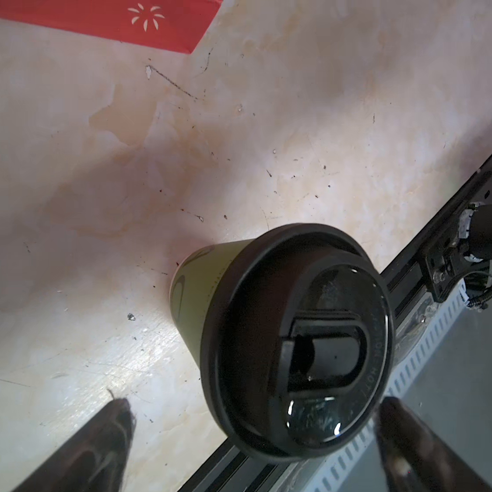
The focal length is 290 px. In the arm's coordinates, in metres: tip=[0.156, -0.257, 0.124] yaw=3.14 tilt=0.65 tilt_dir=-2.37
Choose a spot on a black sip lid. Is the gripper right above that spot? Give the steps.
Black sip lid: pixel (297, 329)
Spot straight below the gripper: (248, 420)
Gap right in the image ≈ 0.014 m
Gap up in the image ≈ 0.027 m
Image right, in the arm's axes = (cos(yaw), sin(yaw)) = (cos(3.14), sin(3.14)) = (-1.000, 0.002)
Image up, in the arm's axes = (-sin(yaw), cos(yaw)) = (-0.002, -1.000)
Move = gap right × image right + gap up × image up = 0.014 × (-1.000, 0.002) + 0.027 × (-0.002, -1.000) = (-0.014, -0.027) m
Goal = tip + move = (0.156, -0.257) + (-0.014, -0.027) = (0.142, -0.284) m
Length of the move = √((-0.014)² + (-0.027)²) = 0.030 m
Lined up (within 0.02 m)? 0.030 ≥ 0.02, so no
